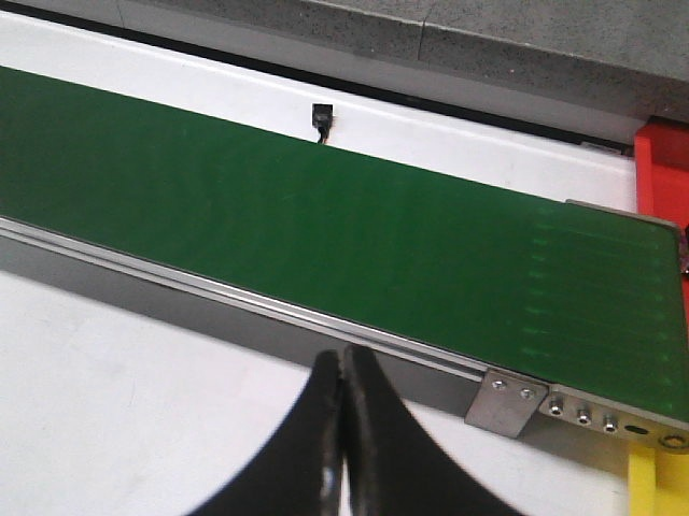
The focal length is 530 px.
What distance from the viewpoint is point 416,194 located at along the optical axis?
0.380 meters

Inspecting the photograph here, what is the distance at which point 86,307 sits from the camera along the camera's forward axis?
39.1 centimetres

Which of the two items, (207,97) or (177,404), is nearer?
(177,404)

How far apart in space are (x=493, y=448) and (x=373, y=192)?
186mm

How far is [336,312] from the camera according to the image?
1.025 ft

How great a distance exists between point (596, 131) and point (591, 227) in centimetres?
21.1

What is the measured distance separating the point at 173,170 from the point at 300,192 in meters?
0.096

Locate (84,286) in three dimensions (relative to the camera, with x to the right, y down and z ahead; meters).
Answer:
(-0.184, 0.029, 0.383)

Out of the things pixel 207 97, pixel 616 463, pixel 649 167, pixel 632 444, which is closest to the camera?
pixel 632 444

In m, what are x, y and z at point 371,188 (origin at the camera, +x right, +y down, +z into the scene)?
(0.022, -0.041, 0.383)

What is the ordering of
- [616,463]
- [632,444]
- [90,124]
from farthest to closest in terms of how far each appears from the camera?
[90,124]
[616,463]
[632,444]

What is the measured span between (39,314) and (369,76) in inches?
15.30

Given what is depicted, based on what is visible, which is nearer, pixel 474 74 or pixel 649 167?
pixel 649 167

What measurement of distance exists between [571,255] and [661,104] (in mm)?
221

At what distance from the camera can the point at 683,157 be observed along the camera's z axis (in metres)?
0.505

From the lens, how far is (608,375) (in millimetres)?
292

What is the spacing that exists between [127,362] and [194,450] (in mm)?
81

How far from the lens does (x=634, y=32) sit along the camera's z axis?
0.500 metres

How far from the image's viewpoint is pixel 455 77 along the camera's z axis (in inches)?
21.20

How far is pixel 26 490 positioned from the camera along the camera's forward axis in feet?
1.011

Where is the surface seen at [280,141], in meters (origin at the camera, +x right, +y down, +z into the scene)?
(-0.047, -0.081, 0.413)

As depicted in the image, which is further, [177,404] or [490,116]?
[490,116]

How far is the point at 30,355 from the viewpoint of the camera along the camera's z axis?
0.365m
